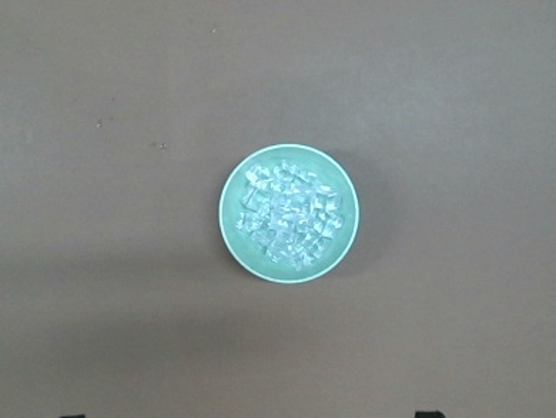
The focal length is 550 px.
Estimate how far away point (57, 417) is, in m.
0.612
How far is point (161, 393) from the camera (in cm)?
60.6
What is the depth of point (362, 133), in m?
0.573
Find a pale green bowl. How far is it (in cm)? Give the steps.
Position in the image: (248, 254)
Edge pixels: (289, 144), (289, 283)
Size in the image = 283 − 144 = 139 px
True size ≈ 13.6 cm
Depth = focal length × true size / size in the image = 550 × 13.6 / 139 = 53.8 cm
